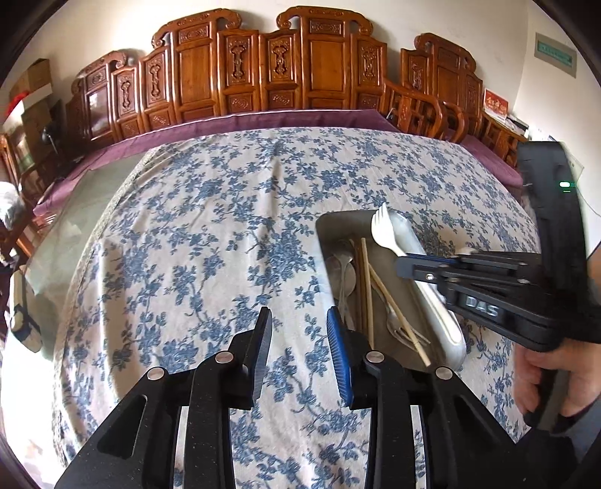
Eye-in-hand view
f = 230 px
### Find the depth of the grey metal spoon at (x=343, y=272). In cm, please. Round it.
26 cm

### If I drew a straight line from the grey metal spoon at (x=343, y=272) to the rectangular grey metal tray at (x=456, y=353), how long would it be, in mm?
158 mm

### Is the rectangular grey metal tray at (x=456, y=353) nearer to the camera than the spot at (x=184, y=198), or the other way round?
the rectangular grey metal tray at (x=456, y=353)

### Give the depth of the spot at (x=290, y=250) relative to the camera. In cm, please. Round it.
31 cm

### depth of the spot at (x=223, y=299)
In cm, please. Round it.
26 cm

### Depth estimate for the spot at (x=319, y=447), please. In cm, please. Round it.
16 cm

